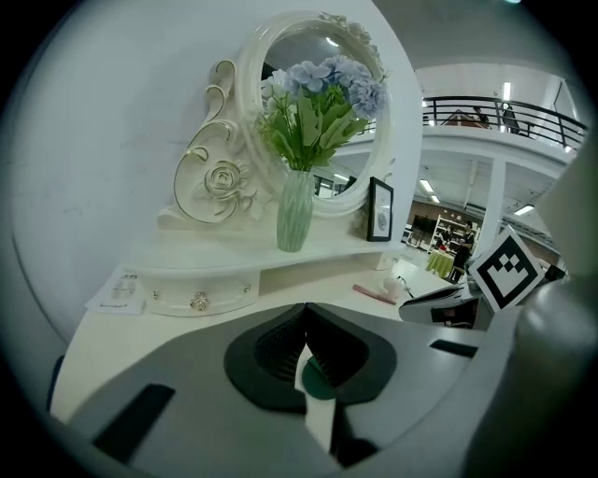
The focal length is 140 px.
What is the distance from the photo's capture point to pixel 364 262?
467 mm

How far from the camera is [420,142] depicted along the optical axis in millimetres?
710

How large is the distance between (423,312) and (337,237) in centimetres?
29.2

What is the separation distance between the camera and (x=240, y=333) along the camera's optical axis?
0.064 m

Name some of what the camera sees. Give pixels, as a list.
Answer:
- green compact (321, 381)

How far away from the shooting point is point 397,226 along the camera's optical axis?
76.1cm

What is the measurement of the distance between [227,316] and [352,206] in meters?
0.410

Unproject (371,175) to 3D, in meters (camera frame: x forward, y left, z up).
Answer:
(0.446, -0.247, 0.217)

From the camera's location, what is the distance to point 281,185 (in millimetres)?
273

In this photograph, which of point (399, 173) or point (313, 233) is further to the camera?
point (399, 173)

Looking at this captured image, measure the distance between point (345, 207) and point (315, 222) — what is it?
0.105m

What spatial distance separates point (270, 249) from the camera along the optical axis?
0.226 meters

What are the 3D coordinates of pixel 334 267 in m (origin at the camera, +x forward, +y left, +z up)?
(0.406, -0.096, -0.090)

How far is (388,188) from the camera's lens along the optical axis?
454 mm

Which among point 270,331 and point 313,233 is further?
point 313,233

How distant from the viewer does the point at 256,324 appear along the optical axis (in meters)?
0.075

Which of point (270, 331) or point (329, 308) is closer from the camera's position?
point (270, 331)

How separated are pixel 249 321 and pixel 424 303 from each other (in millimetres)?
214
